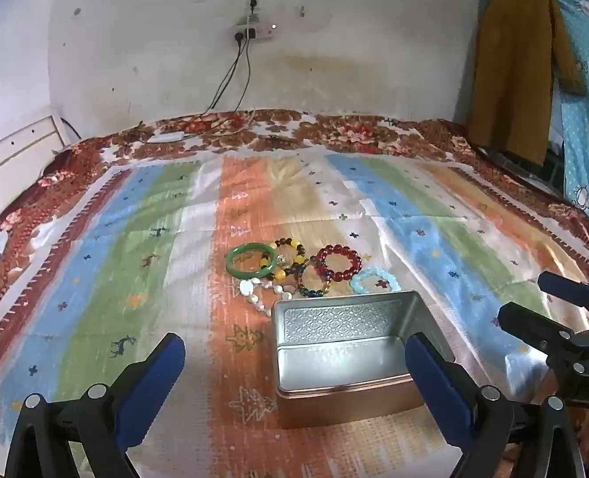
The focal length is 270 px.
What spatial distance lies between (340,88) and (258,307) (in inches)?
44.14

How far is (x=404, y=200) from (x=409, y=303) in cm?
41.5

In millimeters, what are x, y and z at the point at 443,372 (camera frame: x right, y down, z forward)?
(52, 45, 74)

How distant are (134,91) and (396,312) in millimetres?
1262

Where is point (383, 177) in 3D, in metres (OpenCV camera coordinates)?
(0.248, -0.177, 0.723)

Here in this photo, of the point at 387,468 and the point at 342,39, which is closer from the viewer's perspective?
the point at 387,468

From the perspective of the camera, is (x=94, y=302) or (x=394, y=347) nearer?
(x=394, y=347)

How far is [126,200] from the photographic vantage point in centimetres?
54.5

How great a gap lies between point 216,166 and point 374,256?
0.50 metres

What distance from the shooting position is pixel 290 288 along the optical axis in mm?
343

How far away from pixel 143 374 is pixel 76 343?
0.27 meters

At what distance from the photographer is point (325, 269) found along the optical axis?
379mm

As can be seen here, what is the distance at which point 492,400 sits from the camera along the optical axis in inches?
2.12

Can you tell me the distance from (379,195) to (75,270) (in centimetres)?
63.6

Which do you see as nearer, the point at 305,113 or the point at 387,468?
the point at 387,468

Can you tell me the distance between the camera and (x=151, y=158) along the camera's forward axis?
0.79 metres

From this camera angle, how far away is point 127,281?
33.0 centimetres

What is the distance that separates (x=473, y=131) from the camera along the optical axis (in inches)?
40.42

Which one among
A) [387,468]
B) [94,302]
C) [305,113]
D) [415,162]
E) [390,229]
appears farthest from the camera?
[305,113]

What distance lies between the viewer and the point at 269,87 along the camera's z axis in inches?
40.90

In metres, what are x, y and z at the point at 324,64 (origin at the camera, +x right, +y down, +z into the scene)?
(0.129, -0.776, 1.011)

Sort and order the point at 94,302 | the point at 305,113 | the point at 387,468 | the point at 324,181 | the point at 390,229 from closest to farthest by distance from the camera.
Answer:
the point at 387,468 → the point at 94,302 → the point at 390,229 → the point at 324,181 → the point at 305,113

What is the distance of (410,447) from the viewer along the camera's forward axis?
16.6 centimetres
